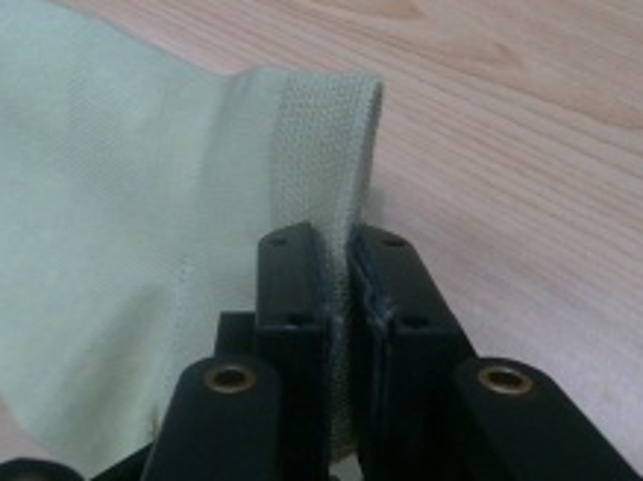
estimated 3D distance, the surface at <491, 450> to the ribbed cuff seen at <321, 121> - 2.6 in
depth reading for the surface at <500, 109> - 8.3 in
